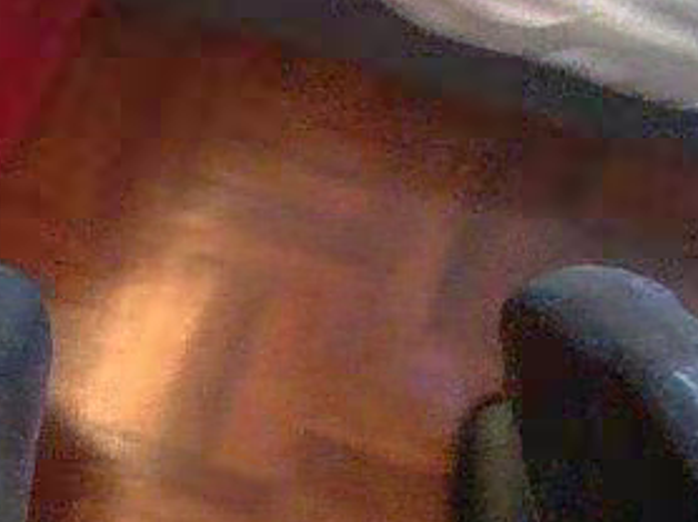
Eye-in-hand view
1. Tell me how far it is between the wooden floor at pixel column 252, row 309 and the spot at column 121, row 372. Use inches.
My estimate is 3.7 inches.
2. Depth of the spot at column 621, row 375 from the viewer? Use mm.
Estimated at 83 millimetres.
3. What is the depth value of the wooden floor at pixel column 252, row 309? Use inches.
Approximately 25.7 inches.
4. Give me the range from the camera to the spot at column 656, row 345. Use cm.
Somewhere near 8.3 centimetres.
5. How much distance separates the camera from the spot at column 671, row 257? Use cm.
Its depth is about 67.0 centimetres.
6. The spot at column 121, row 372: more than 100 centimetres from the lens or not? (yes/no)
No
